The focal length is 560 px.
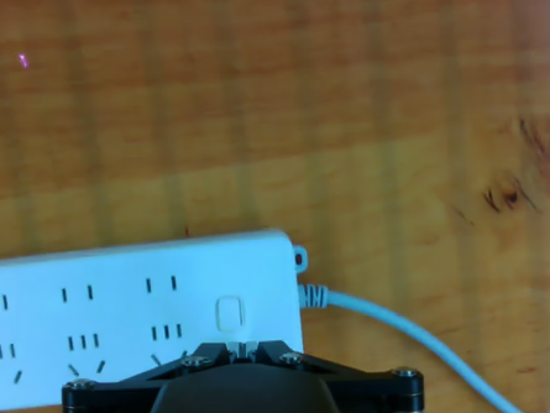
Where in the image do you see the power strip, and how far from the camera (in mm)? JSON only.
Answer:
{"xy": [69, 318], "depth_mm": 275}

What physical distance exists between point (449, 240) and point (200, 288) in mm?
143

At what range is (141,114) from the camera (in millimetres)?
294

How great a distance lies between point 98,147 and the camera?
0.293 metres

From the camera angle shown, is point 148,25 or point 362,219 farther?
point 362,219

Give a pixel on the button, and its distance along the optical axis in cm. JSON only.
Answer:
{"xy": [231, 312], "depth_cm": 28.3}

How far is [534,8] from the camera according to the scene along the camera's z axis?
308 millimetres

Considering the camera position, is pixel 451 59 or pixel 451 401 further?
pixel 451 401

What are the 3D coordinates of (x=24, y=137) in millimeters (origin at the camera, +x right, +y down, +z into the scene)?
(-132, -36, 289)

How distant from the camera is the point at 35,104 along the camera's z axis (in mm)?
287

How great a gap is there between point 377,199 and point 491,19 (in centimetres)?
11.3

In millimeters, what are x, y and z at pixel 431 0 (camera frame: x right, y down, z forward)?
(83, -109, 302)

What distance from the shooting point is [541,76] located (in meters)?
0.314

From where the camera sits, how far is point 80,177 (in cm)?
29.4

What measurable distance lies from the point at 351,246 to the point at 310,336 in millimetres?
56

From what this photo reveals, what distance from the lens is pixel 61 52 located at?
0.935ft

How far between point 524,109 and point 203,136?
17.7 centimetres

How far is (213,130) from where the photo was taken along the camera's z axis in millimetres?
299
